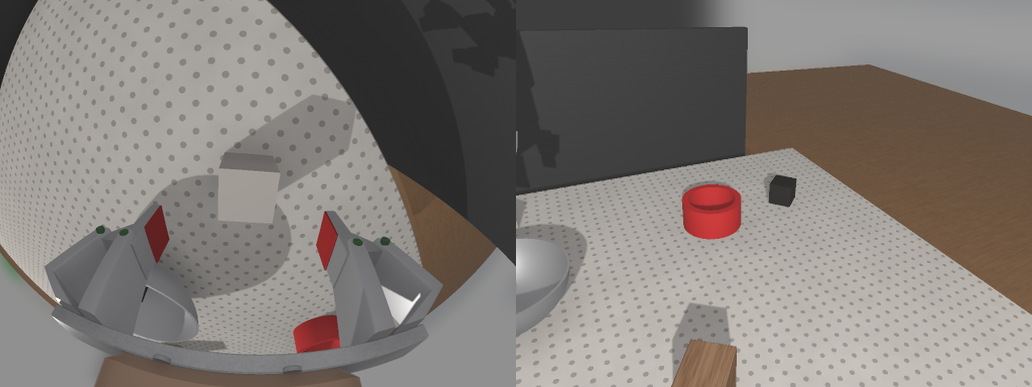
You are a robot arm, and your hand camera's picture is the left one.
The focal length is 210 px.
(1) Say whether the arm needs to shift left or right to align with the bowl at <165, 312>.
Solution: left
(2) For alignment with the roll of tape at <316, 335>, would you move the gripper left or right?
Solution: right
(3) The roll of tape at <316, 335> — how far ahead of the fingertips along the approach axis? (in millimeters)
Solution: 49 mm
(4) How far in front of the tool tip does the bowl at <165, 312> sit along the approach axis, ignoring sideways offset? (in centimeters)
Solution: 5.2 cm
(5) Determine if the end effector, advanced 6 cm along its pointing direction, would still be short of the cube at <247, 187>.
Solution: no
